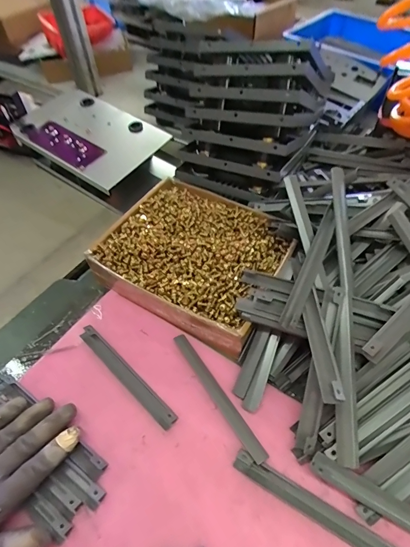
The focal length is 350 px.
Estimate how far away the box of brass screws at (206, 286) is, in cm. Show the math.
Edge pixels: (86, 253), (243, 345)
Real span ≈ 22.5 cm
Apparent span = √((243 - 86)² + (345 - 253)²) = 182 px
Distance = focal length · real span / apparent span = 350 · 22.5 / 182 = 43.3 cm
